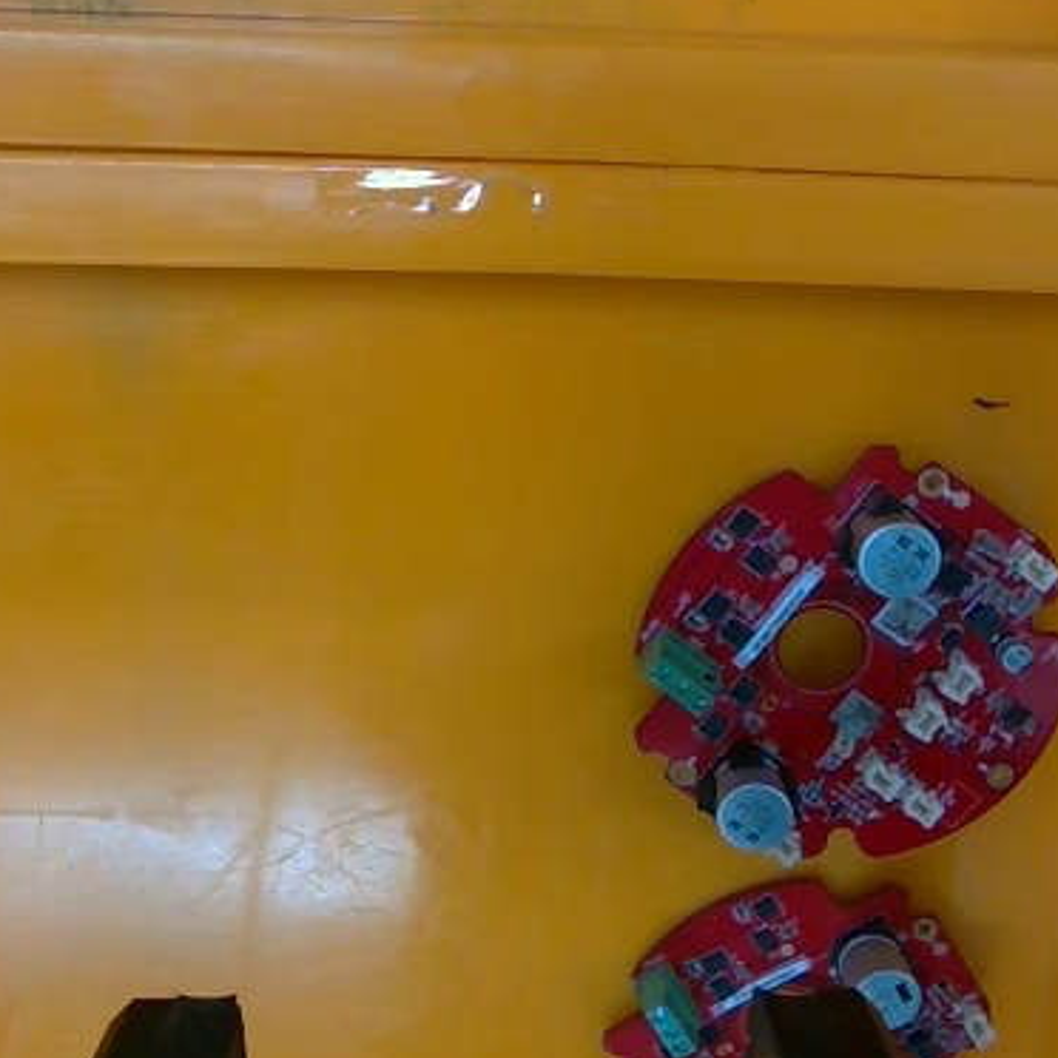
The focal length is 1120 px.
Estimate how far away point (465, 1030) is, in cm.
28.8
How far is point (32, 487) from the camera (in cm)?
23.4
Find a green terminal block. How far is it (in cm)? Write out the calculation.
Pixel: (672, 664)
Edges: (646, 646), (714, 697)
Size in pixels = sqrt((714 - 646)^2 + (697 - 646)^2) = 85 px
Real size: about 1.8 cm
Distance = focal length * real size / size in pixels = 1120 * 1.8 / 85 = 23.7 cm
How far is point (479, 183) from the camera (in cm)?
15.1
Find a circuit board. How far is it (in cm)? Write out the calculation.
Pixel: (957, 689)
Edges: (695, 537), (1014, 785)
Size in pixels = sqrt((1014 - 695)^2 + (785 - 537)^2) = 404 px
Real size: about 9.0 cm
Distance = focal length * real size / size in pixels = 1120 * 9.0 / 404 = 25.0 cm
